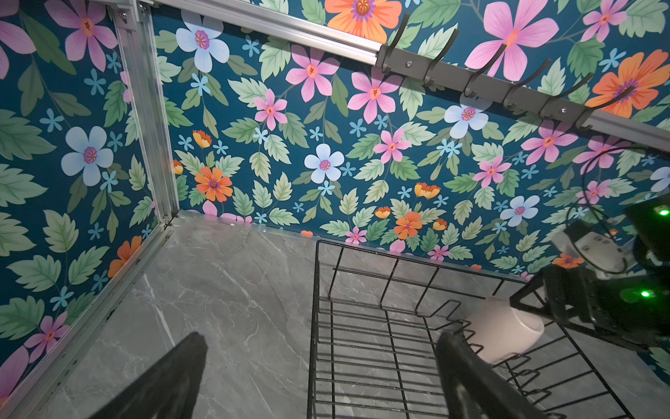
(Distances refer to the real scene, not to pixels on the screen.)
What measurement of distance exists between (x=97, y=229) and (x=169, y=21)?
0.354m

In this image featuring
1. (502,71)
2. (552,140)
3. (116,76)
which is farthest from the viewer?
(552,140)

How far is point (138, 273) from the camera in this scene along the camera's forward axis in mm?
434

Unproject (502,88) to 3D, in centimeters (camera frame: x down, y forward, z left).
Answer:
(-19.5, 39.6, -30.6)

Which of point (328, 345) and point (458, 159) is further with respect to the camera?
point (458, 159)

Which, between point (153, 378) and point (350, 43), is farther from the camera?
point (350, 43)

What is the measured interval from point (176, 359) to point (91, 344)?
1.316ft

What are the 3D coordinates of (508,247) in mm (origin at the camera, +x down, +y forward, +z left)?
(91, 647, -517)

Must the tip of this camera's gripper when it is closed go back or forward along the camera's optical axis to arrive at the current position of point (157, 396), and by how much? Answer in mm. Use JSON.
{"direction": "back", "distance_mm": 26}

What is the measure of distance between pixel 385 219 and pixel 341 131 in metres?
0.244

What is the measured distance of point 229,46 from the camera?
405 millimetres

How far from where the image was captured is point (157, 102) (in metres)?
0.450

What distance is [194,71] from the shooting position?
0.428 metres

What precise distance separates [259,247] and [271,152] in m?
0.201

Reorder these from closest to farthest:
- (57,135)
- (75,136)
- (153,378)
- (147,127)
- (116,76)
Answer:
(153,378) → (57,135) → (75,136) → (116,76) → (147,127)

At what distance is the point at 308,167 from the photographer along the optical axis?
1.735ft

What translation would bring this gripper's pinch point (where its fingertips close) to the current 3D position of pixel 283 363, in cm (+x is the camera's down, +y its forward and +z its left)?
(17.2, 27.6, 5.9)

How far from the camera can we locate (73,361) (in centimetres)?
32.1

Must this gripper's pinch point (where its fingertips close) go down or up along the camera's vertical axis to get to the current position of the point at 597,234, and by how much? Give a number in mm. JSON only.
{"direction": "up", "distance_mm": 23}

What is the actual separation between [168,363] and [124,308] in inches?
16.38

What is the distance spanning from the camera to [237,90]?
1.456 feet

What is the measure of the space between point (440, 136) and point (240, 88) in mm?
409

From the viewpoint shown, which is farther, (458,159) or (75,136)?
(458,159)

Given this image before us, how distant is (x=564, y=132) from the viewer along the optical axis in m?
0.474

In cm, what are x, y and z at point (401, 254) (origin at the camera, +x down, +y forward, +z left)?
(11.3, 66.4, -22.6)

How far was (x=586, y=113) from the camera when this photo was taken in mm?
411

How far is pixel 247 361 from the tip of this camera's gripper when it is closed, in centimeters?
33.2
